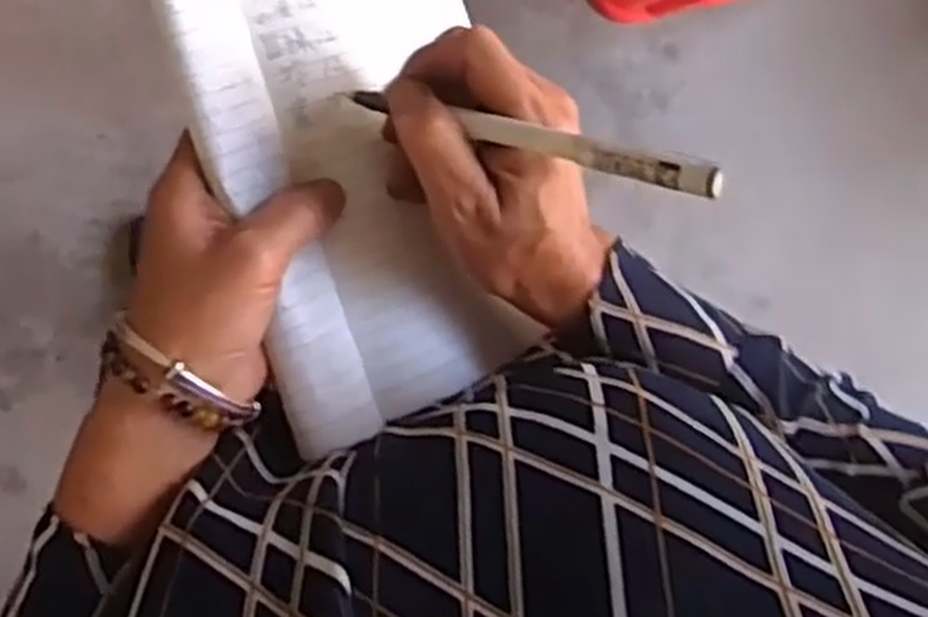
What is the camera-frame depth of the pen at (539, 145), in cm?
35.6
